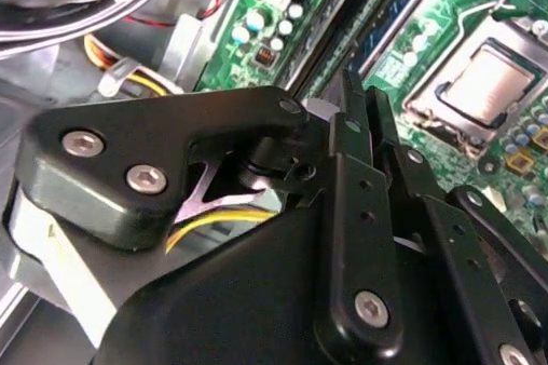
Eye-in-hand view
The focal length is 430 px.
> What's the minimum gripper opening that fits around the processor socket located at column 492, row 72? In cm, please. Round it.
Around 7 cm, I'd say.
